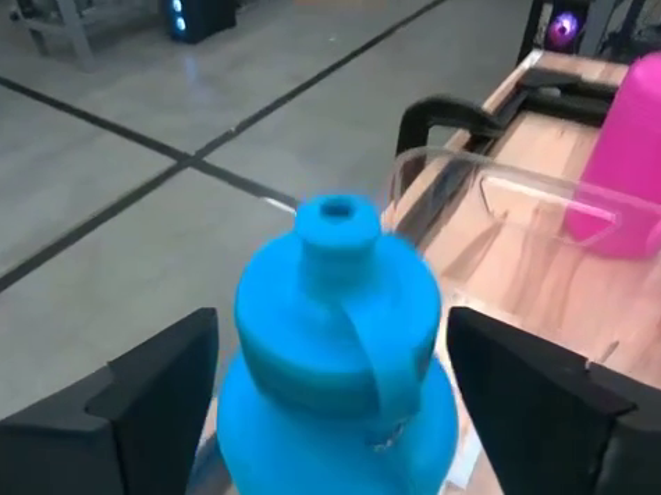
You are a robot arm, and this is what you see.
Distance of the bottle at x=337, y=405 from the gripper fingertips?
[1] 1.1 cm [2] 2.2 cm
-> 2
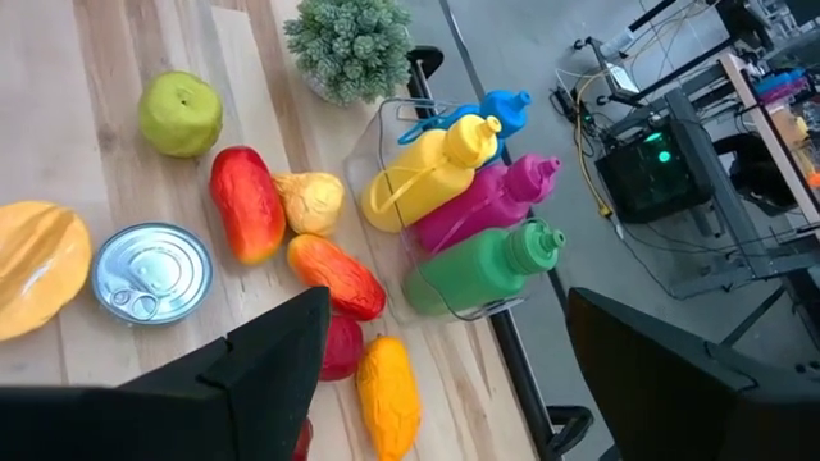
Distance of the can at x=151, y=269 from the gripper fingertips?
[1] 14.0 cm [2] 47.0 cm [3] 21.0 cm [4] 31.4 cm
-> 4
